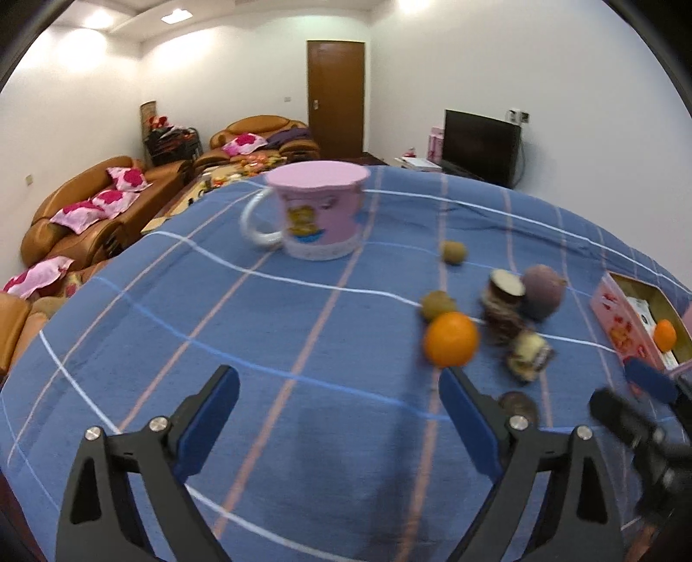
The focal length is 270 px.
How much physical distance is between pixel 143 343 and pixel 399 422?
191 millimetres

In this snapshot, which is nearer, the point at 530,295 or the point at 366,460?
the point at 366,460

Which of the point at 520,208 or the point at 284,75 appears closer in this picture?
the point at 520,208

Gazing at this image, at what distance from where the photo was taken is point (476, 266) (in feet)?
0.840

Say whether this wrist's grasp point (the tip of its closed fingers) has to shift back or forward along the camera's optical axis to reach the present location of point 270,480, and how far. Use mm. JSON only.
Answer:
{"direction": "back", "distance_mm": 25}

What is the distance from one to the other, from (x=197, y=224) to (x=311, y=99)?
13.424 feet

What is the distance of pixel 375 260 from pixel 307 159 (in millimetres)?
3043

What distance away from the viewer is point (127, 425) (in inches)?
4.50

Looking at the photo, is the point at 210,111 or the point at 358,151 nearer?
the point at 210,111

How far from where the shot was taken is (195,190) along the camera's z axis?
151.2cm

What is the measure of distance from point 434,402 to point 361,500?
0.073 m

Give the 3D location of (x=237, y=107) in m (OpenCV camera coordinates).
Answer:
(-1.482, -2.767, 2.970)

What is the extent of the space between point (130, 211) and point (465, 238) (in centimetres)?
225.9

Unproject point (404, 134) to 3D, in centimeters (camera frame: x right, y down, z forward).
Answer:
(76.9, -188.7, 262.2)

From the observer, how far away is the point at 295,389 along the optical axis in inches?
5.85

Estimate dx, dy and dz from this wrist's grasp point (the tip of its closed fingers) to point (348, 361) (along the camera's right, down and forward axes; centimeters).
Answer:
(0.7, 0.7, 3.4)

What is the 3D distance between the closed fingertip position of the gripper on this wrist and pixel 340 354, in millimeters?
39

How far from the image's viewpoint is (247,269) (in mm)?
245

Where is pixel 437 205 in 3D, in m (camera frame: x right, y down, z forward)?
(0.125, -0.114, 0.304)

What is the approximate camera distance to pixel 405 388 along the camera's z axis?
150 mm

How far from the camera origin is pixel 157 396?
5.34 inches

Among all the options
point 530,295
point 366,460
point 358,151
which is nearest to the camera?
point 366,460

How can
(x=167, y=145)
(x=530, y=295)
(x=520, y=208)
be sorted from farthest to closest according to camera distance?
(x=167, y=145), (x=520, y=208), (x=530, y=295)

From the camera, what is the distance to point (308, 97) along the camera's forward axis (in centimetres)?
313.7

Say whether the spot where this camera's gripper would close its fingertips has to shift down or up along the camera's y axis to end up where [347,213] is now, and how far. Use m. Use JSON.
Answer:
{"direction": "up", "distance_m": 0.110}

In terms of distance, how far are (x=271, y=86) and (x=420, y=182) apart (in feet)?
13.278

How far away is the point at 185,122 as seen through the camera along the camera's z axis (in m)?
2.835
